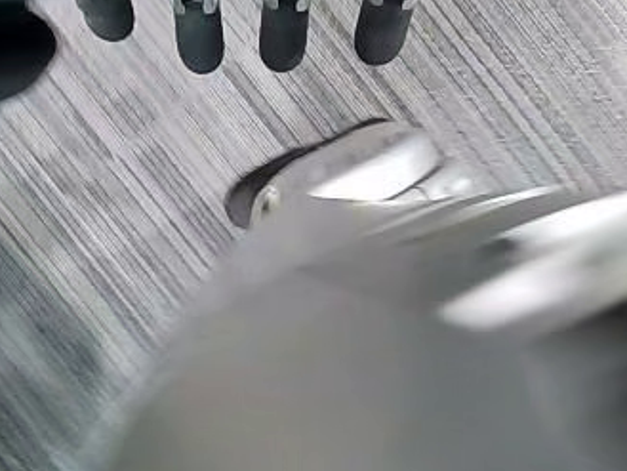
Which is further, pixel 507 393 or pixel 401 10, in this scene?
pixel 401 10

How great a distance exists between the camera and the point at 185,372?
119 mm

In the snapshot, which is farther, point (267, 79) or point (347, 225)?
point (267, 79)

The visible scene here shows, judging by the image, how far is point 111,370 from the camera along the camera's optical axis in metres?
0.557

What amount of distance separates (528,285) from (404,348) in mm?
28

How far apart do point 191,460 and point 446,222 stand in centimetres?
8.5

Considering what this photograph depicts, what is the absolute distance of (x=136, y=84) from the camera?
54.7 cm

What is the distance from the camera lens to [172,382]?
0.118m

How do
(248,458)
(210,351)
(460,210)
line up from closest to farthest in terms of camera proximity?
(248,458)
(210,351)
(460,210)

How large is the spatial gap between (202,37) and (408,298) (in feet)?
0.302

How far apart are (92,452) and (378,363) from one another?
539 mm

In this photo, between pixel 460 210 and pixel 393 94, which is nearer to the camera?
pixel 460 210

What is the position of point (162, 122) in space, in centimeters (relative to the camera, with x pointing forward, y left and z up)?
(55.2, 14.9, 11.2)

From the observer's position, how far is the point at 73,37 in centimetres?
53.8

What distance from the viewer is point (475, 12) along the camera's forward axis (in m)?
0.602

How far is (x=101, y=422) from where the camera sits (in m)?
0.559

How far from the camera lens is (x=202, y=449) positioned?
0.332 feet

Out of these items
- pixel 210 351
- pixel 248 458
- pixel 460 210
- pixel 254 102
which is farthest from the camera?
pixel 254 102

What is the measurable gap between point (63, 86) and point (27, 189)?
0.108 metres

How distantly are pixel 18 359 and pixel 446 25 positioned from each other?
1.783 ft

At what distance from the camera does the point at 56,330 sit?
548 millimetres

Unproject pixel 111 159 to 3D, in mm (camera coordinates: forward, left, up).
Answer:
(546, 199, 75)

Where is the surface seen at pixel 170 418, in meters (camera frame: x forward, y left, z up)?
(0.109, 0.027, -0.035)
